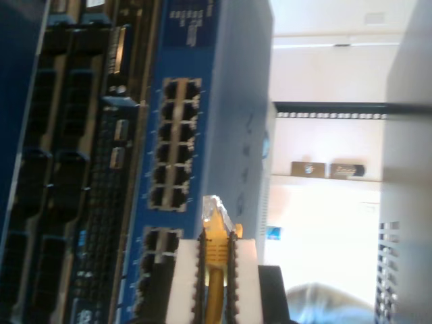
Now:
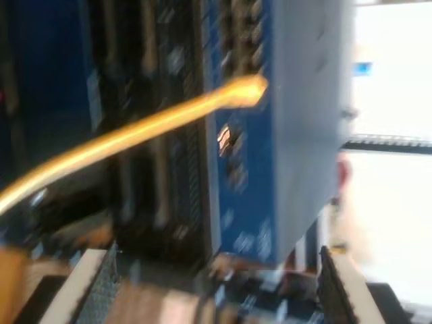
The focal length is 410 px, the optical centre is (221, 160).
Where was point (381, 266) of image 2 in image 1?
out of view
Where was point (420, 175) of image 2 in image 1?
out of view
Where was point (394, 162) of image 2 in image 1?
out of view
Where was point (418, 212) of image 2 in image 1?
out of view
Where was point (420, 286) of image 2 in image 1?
out of view
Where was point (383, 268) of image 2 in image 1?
out of view
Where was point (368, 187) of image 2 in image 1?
out of view
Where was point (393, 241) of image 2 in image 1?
out of view
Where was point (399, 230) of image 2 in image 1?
out of view
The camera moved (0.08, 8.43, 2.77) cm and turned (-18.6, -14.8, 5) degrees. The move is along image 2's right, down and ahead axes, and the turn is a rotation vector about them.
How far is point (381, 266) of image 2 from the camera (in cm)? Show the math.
Match in image 1: out of view, so can't triangulate
Depth by eye ≈ 171.2 cm
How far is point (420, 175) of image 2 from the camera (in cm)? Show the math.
Match in image 1: out of view, so can't triangulate
Depth by eye ≈ 160.8 cm
